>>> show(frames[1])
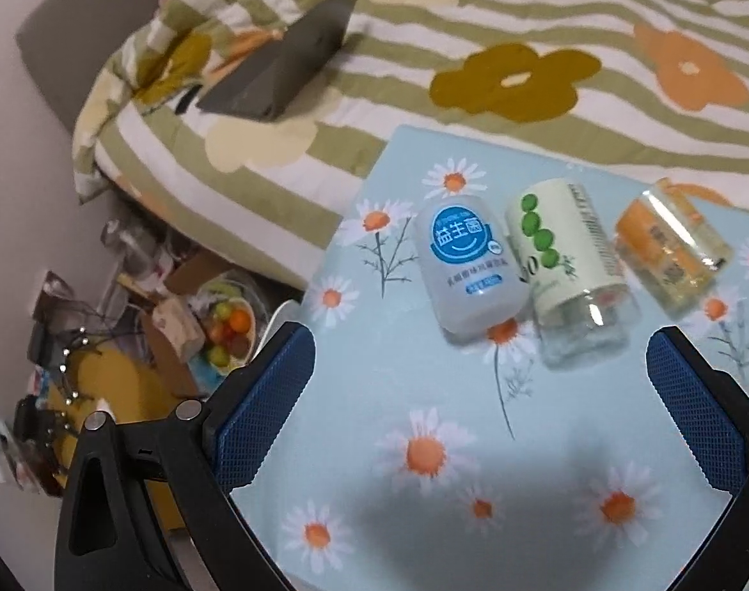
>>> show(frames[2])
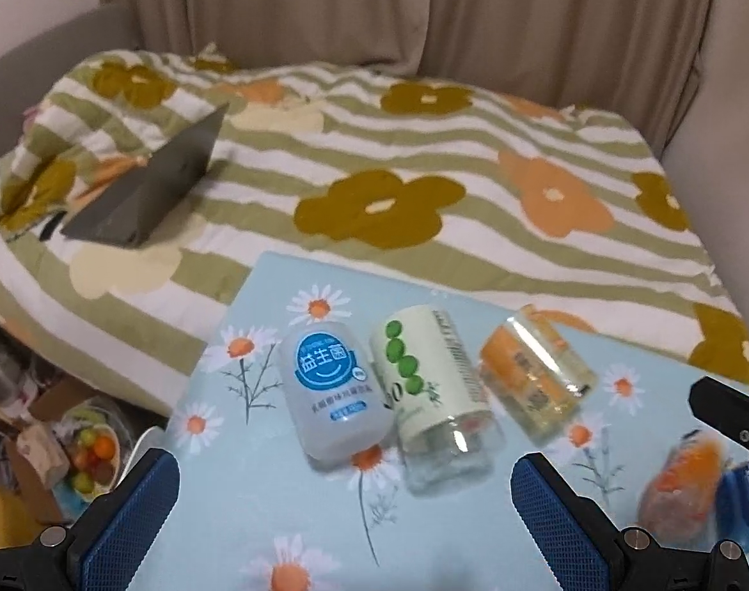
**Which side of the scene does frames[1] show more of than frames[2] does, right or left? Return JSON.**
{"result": "left"}

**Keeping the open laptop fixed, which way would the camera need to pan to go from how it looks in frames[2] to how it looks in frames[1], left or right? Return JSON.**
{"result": "left"}

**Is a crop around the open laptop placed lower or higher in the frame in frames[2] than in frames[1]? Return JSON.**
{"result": "lower"}

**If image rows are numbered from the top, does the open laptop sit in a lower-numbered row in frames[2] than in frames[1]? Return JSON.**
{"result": "no"}

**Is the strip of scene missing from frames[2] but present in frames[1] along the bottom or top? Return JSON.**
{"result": "bottom"}

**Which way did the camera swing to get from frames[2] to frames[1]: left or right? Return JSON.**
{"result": "left"}

